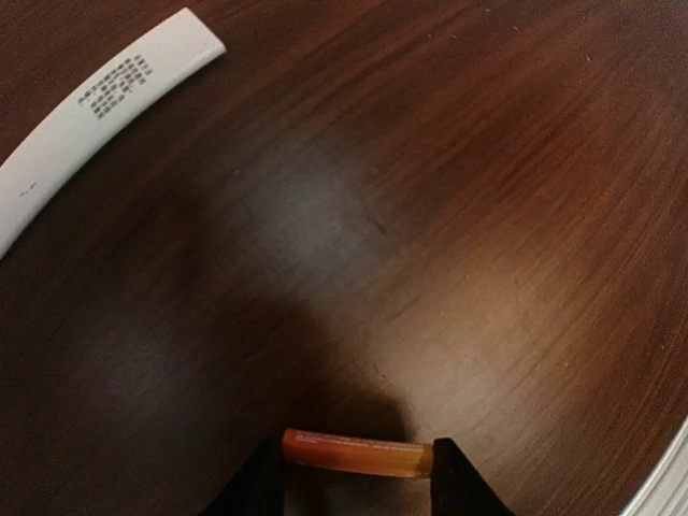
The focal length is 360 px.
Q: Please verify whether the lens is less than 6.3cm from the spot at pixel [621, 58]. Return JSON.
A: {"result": false}
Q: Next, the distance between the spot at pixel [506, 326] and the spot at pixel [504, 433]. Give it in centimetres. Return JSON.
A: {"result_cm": 3.9}
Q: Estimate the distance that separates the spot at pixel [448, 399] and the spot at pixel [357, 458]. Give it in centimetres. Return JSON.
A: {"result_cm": 3.8}
